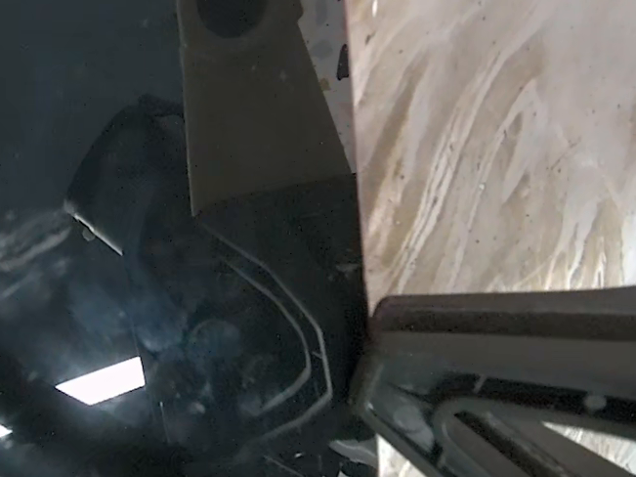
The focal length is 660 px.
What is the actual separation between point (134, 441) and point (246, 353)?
23 mm

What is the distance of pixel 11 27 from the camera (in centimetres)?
7.4

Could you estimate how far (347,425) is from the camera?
0.415 ft

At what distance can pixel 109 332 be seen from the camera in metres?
0.090

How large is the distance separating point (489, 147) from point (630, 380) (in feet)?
0.284

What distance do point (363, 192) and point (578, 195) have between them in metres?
0.110

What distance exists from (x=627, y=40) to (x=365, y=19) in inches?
5.23

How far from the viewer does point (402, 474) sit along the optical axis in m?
0.178

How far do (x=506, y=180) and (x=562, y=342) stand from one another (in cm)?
8.6

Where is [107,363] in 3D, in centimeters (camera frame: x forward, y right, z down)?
(9.0, -3.0, 1.7)

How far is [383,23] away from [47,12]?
0.078 metres

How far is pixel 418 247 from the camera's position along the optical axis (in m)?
0.165

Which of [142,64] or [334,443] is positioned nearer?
[142,64]

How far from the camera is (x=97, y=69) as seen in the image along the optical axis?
0.083 metres

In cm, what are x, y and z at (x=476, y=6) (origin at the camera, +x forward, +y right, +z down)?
(16.5, 3.3, -4.9)

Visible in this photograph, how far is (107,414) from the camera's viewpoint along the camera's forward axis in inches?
3.58

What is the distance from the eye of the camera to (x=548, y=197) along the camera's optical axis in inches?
8.44

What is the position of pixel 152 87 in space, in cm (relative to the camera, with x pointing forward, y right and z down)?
(9.0, -2.4, -2.0)

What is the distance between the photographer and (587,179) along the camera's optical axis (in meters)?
0.234
